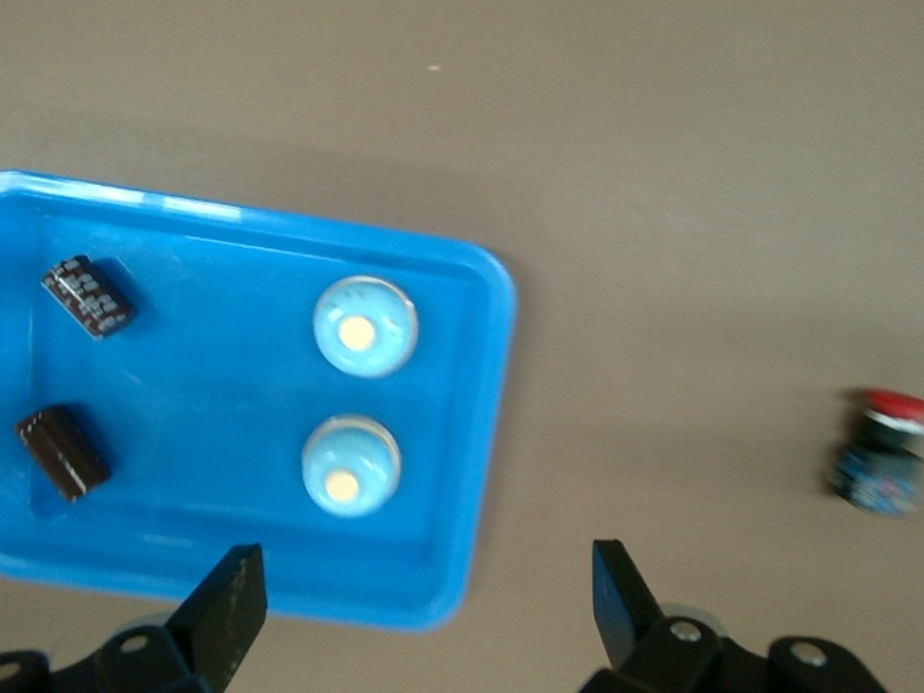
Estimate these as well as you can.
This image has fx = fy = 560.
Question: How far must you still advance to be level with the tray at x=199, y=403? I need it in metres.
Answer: Looks like 0.213 metres.

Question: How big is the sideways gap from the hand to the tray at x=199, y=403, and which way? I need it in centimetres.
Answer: Roughly 16.6 centimetres to the left.

